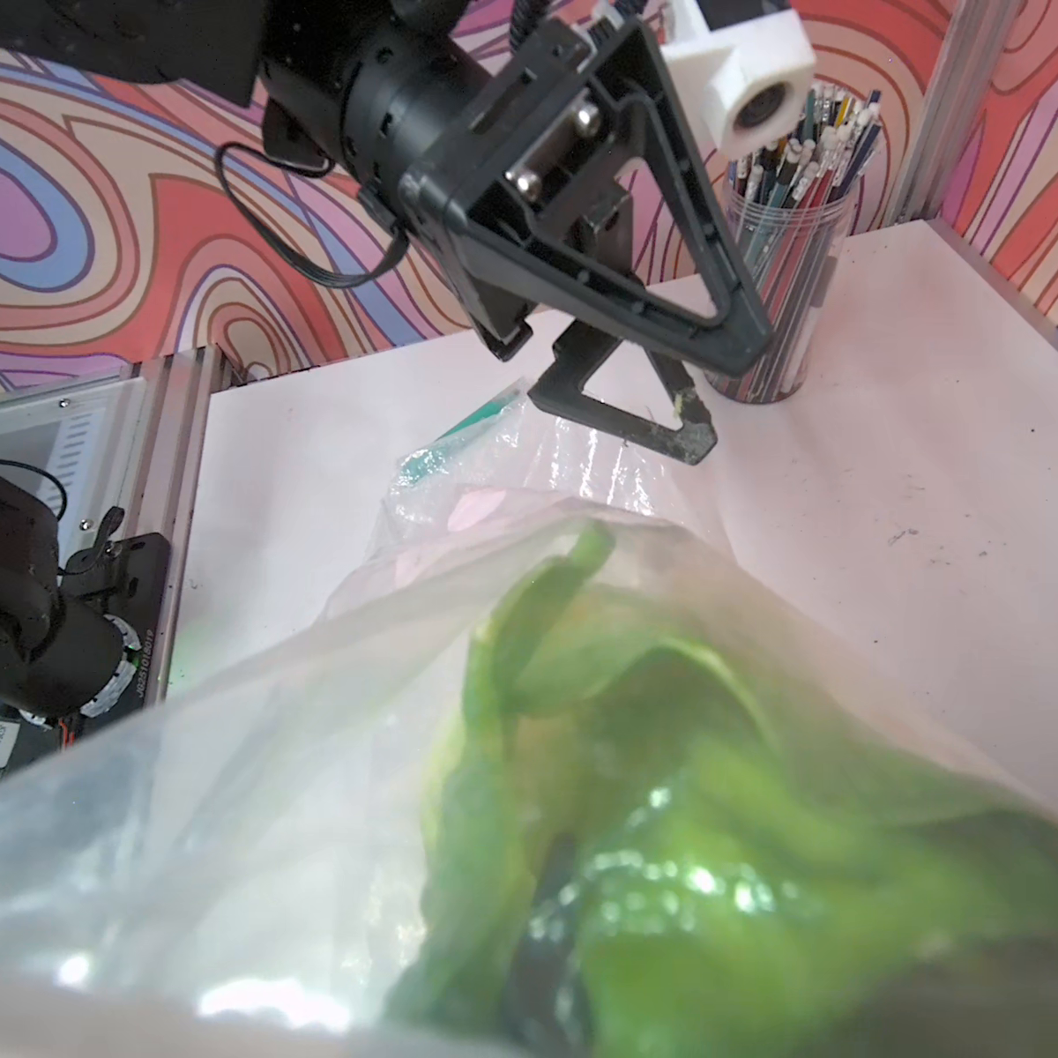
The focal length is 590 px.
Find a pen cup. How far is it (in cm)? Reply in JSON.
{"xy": [788, 240], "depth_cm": 37.6}
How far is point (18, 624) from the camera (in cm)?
29.7
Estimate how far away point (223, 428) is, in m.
0.498
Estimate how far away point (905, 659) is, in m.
0.359
